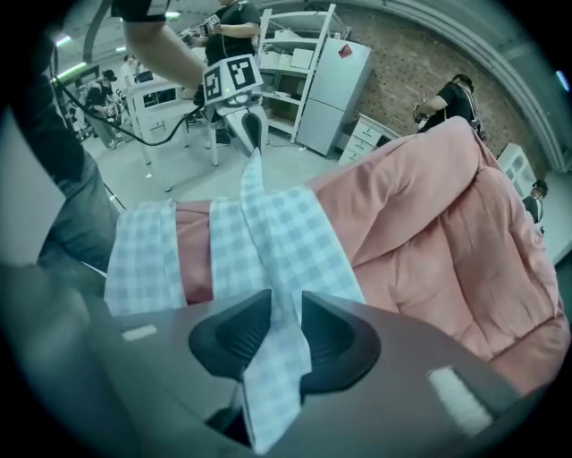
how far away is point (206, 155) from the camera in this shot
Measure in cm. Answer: About 124.8 centimeters.
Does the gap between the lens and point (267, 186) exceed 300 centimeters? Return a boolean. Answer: False
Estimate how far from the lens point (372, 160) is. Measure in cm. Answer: About 17.5 centimeters.
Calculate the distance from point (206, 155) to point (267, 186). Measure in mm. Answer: About 844 millimeters.
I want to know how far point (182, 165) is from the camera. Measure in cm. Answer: About 108.5 centimeters.
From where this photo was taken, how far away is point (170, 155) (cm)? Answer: About 114.4 centimeters.
